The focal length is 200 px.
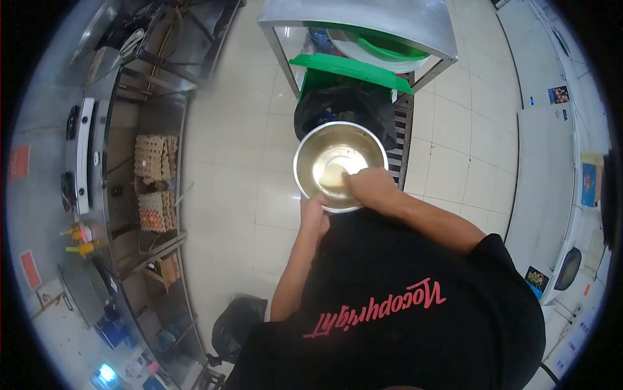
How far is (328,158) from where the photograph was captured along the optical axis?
0.56 meters

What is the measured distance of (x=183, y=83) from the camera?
108.9 cm

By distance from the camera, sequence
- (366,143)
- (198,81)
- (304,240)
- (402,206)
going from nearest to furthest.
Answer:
(402,206) → (304,240) → (366,143) → (198,81)

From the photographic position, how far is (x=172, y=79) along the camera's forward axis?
101.9 cm

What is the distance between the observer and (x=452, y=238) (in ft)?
0.89

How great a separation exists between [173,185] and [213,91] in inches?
33.04

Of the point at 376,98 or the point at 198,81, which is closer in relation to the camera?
the point at 376,98

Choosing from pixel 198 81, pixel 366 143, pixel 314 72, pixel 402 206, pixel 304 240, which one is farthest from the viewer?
pixel 198 81

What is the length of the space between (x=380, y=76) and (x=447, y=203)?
50.36 inches

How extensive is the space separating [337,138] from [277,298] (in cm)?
43.4

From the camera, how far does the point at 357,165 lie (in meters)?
0.55

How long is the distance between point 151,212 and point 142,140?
1.809 ft

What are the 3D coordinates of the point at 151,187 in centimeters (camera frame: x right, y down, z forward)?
(-131.9, -10.4, 125.5)

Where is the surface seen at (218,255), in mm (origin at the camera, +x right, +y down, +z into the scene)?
(-813, 480, 1558)

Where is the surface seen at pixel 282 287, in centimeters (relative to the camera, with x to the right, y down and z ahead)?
(-6.4, 19.1, 40.7)

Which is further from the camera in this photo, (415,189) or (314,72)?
(415,189)

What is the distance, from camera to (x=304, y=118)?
75.7 cm

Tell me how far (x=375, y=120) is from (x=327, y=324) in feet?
2.51

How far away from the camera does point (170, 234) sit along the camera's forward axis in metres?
1.29

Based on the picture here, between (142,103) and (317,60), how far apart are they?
78.05 inches

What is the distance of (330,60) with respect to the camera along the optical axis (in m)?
0.46

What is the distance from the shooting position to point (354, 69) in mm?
454

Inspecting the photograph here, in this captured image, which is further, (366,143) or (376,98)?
(376,98)
